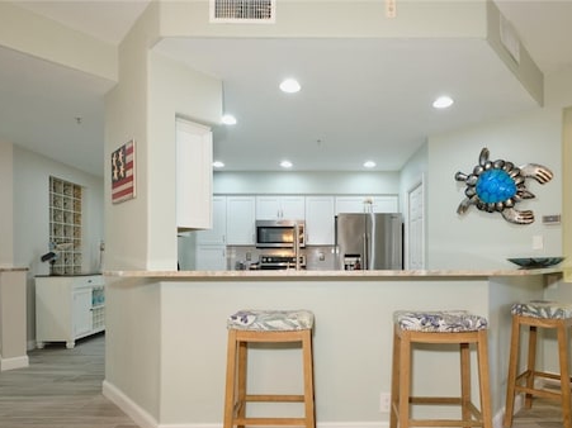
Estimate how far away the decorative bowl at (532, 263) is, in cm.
255.7
